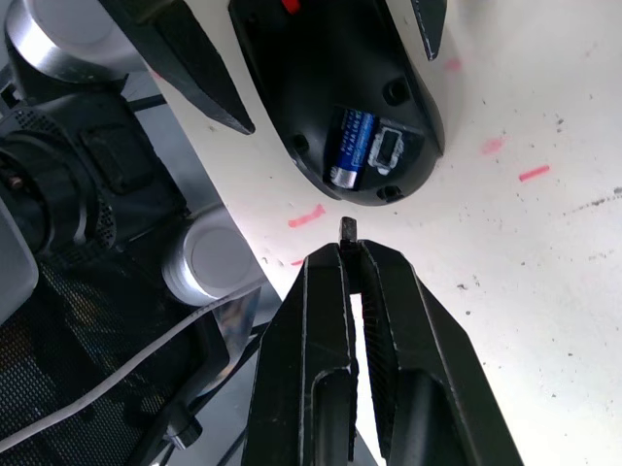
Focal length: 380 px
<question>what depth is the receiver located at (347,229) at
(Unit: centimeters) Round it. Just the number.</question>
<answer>10</answer>
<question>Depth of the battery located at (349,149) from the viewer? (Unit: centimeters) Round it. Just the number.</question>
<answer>14</answer>
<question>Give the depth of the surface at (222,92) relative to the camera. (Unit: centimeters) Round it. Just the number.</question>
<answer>14</answer>
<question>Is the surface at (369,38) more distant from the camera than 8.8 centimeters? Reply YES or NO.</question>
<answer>YES</answer>
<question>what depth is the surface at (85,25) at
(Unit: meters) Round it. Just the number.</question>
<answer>0.31</answer>
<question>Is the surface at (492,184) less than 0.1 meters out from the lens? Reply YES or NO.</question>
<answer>NO</answer>
